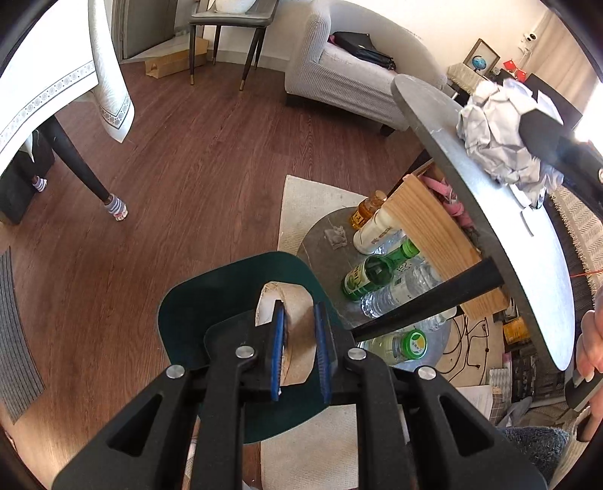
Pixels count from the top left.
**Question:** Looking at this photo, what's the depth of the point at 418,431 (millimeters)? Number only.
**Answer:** 47

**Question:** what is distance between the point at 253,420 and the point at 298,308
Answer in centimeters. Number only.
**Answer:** 28.1

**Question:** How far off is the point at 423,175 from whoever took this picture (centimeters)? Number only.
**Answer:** 31.0

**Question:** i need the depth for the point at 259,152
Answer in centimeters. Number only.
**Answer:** 80.1

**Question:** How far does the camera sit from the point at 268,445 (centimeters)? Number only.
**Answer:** 39.7

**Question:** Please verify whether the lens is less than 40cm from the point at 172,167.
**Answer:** no

